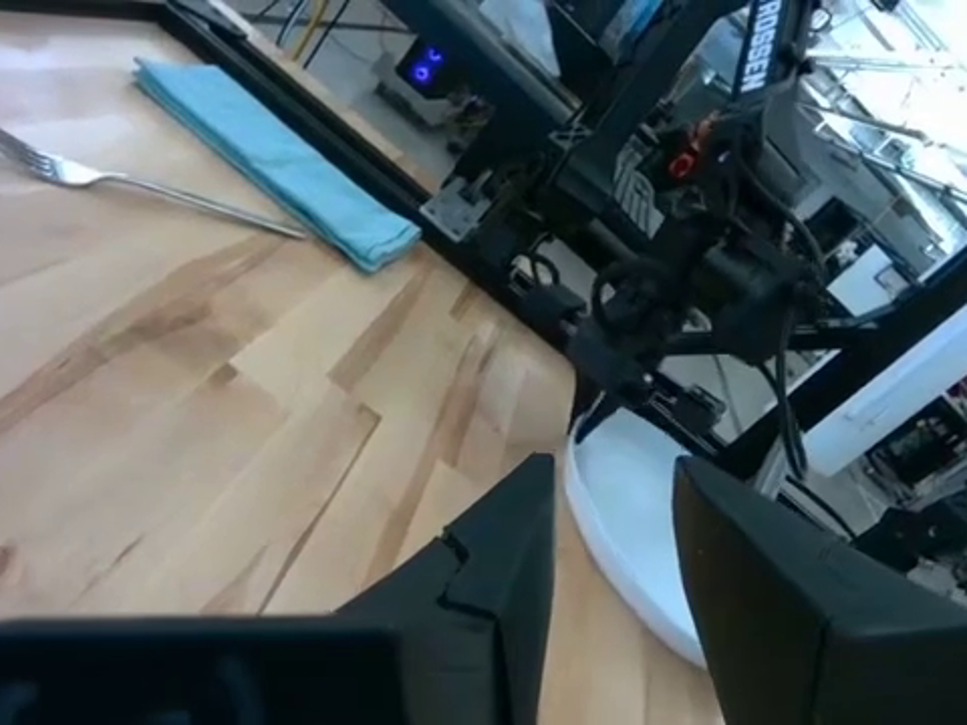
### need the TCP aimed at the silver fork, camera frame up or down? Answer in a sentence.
For the fingers to point right at the silver fork, the wrist-cam view says move up.

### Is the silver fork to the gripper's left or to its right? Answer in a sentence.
To bring the tool in line with the silver fork, nudge it left.

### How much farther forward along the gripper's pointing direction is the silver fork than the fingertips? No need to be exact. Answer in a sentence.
Moving straight along its axis, the tool tip reaches the level of the silver fork after 27 centimetres.

